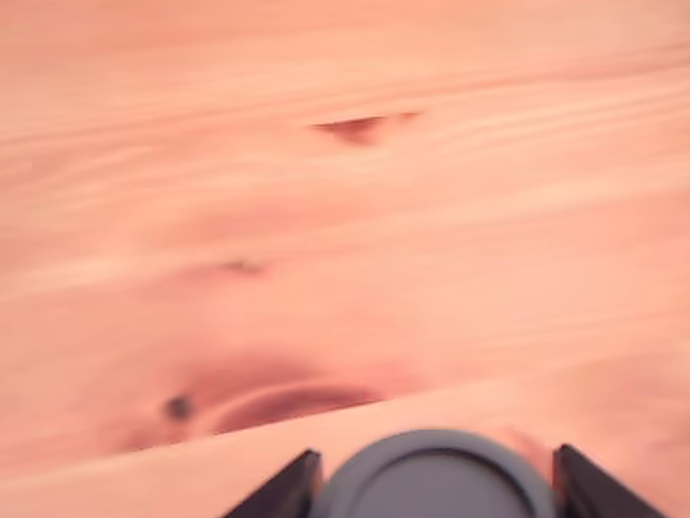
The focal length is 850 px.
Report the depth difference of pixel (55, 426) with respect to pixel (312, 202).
-55 millimeters

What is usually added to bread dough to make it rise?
Yeast.

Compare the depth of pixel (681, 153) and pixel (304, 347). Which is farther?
Pixel (681, 153)

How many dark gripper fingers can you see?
I can see two dark fingers.

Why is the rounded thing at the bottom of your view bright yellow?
It isn't yellow; the rounded thing at the bottom is grey.

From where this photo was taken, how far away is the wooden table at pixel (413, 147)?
250 millimeters

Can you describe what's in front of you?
I'm looking down at a pale wooden surface with a pinkish-orange tint, visible grain and a few darker knots. At the bottom edge, a rounded grey shape with a raised rim sits between dark parts of my gripper. The rest of the surface looks clear.

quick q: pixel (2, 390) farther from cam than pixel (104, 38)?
No

